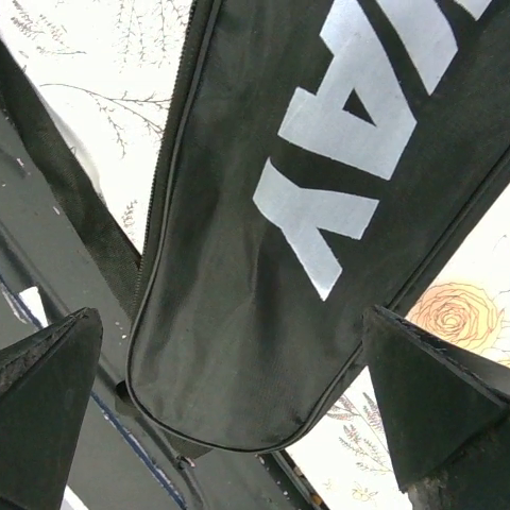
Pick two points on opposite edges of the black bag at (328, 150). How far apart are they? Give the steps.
True span ≈ 14.5 cm
Endpoints: (187, 38), (453, 250)
Span in pixels = √((453 − 187)² + (250 − 38)²) = 340 px
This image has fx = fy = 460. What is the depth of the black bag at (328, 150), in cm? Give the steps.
Distance from the camera = focal length × true span ÷ span in pixels = 460 × 14.5 ÷ 340 = 19.6 cm
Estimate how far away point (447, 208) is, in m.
0.192
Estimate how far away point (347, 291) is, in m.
0.212
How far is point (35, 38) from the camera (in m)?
0.205
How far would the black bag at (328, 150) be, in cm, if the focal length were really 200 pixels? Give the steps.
Distance from the camera = focal length × true span ÷ span in pixels = 200 × 14.5 ÷ 340 = 8.5 cm
